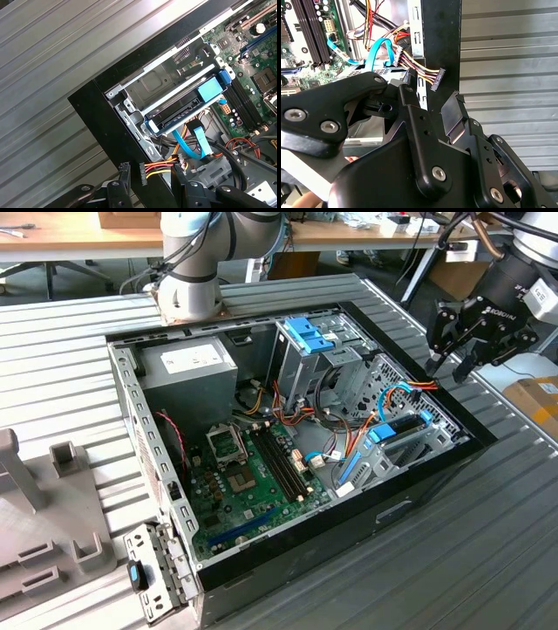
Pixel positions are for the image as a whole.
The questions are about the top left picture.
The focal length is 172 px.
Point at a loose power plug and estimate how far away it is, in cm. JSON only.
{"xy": [142, 168], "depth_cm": 17.8}
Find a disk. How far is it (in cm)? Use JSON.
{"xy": [181, 111], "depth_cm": 21.3}
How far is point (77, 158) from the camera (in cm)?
36.9
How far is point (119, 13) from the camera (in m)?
0.354
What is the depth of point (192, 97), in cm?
21.2
